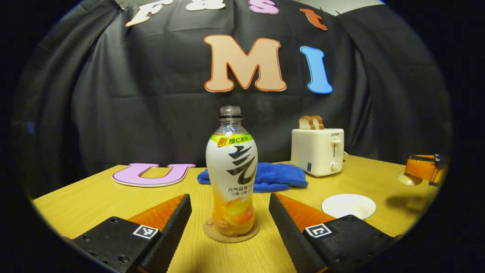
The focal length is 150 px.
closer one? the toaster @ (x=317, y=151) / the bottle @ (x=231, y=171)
the bottle
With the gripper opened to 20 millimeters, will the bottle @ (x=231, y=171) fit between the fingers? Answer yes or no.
no
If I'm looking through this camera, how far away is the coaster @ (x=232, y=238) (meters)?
0.171 meters
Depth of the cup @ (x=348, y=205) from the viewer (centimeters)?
14.4 centimeters
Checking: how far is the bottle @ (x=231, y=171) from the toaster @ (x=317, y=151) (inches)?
15.2 inches
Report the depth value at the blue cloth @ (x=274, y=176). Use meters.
0.401 meters
